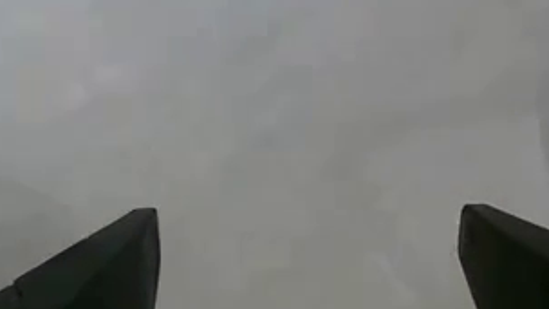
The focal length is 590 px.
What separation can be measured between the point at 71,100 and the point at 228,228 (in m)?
0.057

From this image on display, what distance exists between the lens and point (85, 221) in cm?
14.9

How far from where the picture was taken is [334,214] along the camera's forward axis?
0.192 m

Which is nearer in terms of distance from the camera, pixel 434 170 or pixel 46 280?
pixel 46 280

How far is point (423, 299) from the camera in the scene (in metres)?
0.210

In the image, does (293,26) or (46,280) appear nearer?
(46,280)

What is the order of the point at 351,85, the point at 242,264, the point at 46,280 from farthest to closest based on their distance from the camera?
the point at 351,85, the point at 242,264, the point at 46,280

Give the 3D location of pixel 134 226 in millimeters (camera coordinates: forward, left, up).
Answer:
(94, 23, -12)

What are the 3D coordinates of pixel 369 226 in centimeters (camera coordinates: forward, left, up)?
(19.9, -3.2, -2.4)

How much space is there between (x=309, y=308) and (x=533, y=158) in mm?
126

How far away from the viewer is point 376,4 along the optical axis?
0.686 feet

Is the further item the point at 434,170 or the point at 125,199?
the point at 434,170

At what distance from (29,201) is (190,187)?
0.043m

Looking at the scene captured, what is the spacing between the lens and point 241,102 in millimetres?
176

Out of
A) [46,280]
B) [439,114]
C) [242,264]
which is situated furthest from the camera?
[439,114]

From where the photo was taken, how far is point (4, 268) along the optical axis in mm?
138

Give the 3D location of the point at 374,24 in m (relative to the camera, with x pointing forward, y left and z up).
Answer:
(0.208, -0.035, 0.046)

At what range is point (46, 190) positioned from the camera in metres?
0.144

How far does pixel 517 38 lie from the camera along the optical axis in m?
0.251

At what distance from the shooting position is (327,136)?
0.192 meters

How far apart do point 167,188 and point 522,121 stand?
161 mm

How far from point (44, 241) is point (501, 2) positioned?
0.203 metres

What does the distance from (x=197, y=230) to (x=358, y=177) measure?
61 mm
